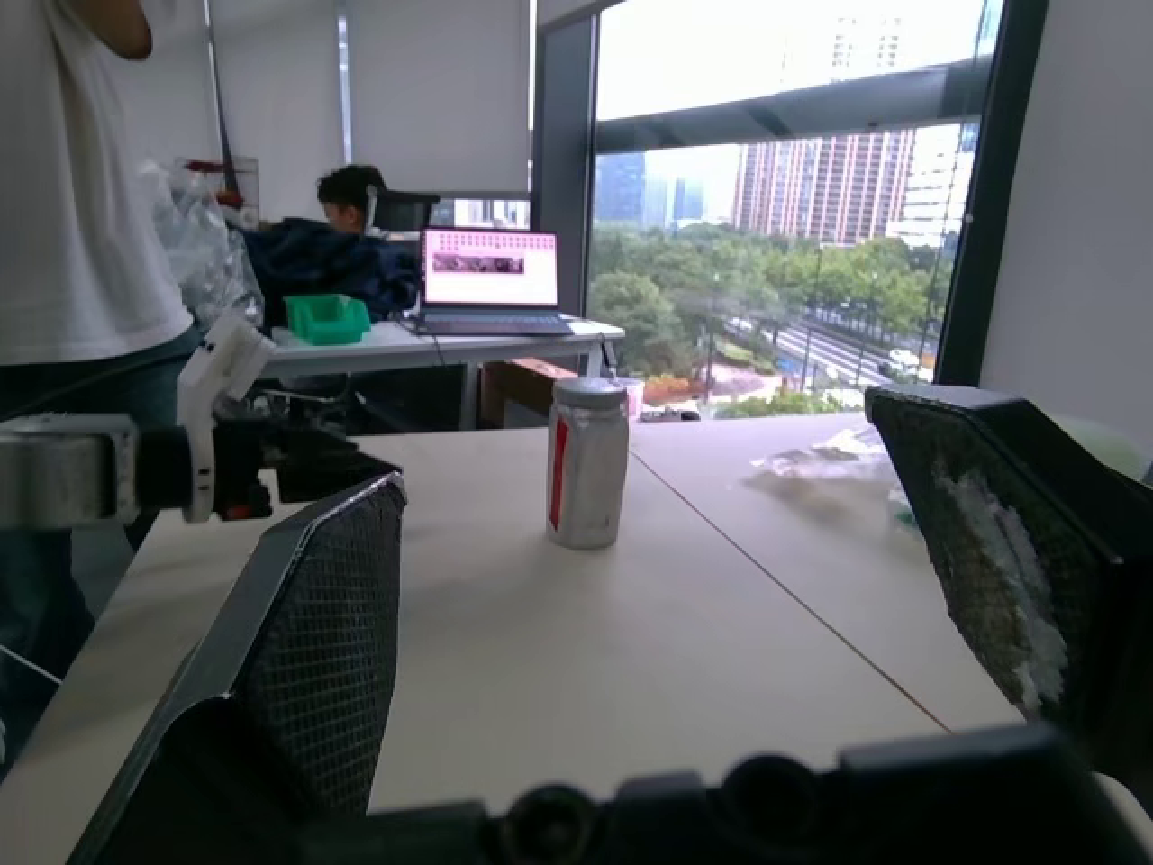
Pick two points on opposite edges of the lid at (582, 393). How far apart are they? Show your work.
Actual size ≈ 4.6 cm
Opposite edges: (553, 391), (625, 396)
Size in the image = sqrt((625 - 553)^2 + (396 - 391)^2) = 72 px
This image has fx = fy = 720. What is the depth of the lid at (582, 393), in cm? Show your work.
Distance from the camera = focal length * actual size / size in the image = 720 * 4.6 / 72 = 46.0 cm
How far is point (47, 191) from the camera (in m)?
0.85
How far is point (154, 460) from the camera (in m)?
0.36
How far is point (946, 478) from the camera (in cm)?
8.0
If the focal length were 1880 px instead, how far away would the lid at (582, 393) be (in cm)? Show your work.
Distance from the camera = focal length * actual size / size in the image = 1880 * 4.6 / 72 = 120.1 cm
